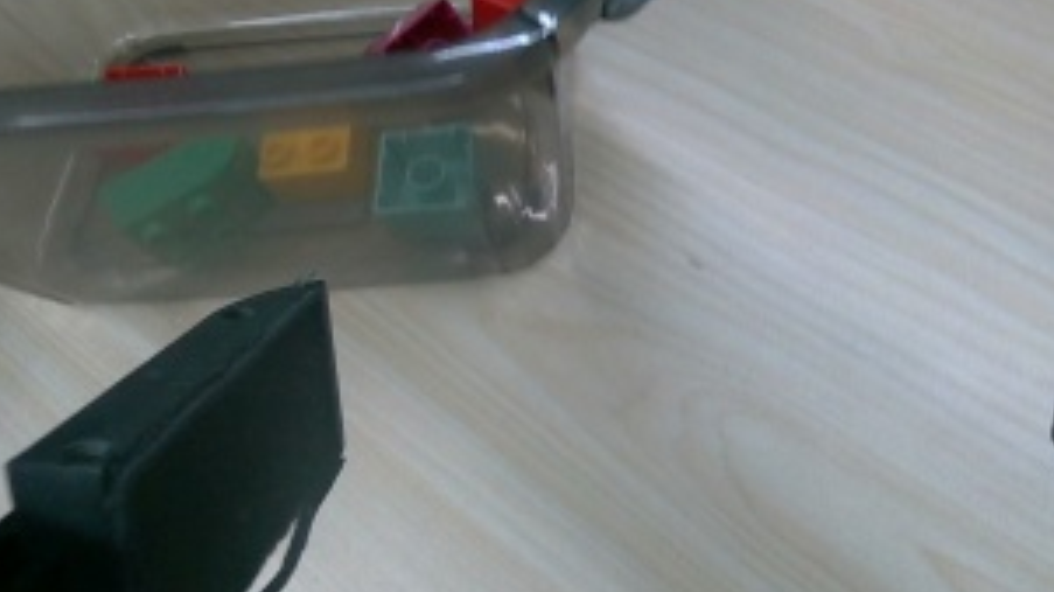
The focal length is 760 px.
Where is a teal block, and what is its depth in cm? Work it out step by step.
Position in the image: (425, 201)
Endpoints: (379, 183), (477, 183)
Size in pixels = 477 − 379 = 98 px
Actual size ≈ 2.4 cm
Distance from the camera = focal length × actual size ÷ size in pixels = 760 × 2.4 ÷ 98 = 18.6 cm
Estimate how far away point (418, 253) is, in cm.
23.8
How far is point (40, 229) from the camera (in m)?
0.20
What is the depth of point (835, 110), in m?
0.29
